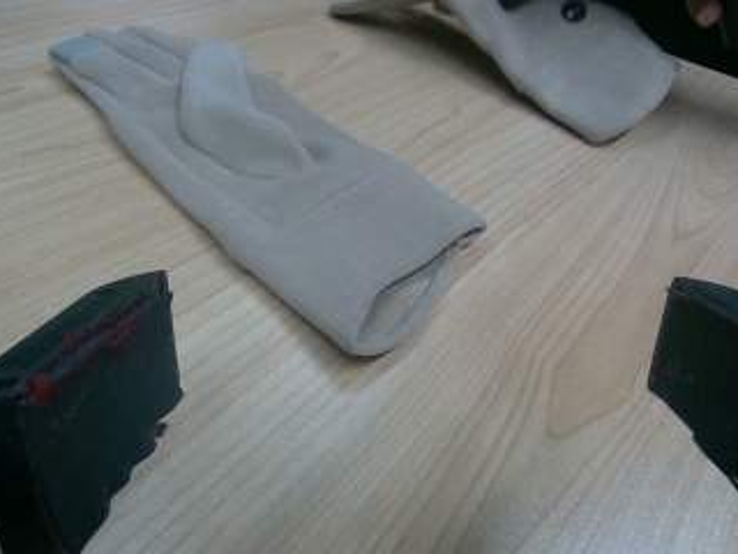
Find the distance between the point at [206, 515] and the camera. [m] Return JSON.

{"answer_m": 0.12}

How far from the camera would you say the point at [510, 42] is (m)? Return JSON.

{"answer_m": 0.29}

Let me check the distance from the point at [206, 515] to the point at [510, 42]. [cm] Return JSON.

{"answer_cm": 28}

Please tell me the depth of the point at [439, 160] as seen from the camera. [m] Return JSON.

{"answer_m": 0.24}

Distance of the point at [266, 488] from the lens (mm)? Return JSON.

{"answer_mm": 124}

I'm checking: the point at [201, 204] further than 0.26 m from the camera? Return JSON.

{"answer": false}

